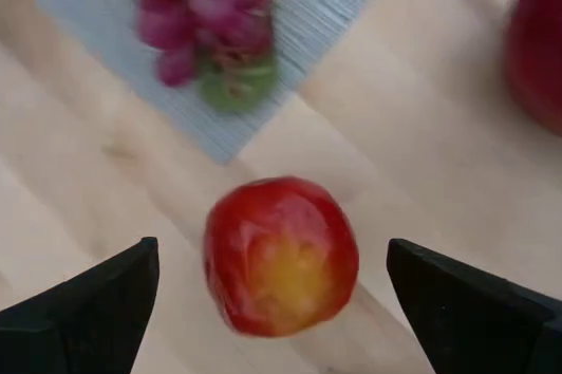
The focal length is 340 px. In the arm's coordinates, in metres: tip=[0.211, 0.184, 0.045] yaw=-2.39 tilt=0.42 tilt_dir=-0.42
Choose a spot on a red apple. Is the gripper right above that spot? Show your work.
Red apple: at (546, 62)
Spot straight below the gripper: (282, 246)
Error right in the image ≈ 0.089 m
Error up in the image ≈ 0.063 m
Image right, in the arm's axes = (cos(yaw), sin(yaw)) = (cos(-2.39), sin(-2.39)) = (-0.731, -0.683)
Image up, in the arm's axes = (-sin(yaw), cos(yaw)) = (0.683, -0.731)
Move = error right * image right + error up * image up = 0.089 * (-0.731, -0.683) + 0.063 * (0.683, -0.731) = (-0.022, -0.107) m
Goal = tip + move = (0.211, 0.184) + (-0.022, -0.107) = (0.189, 0.077) m
Distance to move = sqrt((-0.022)^2 + (-0.107)^2) = 0.109 m
Lined up (within 0.02 m)? 0.109 >= 0.02, so no
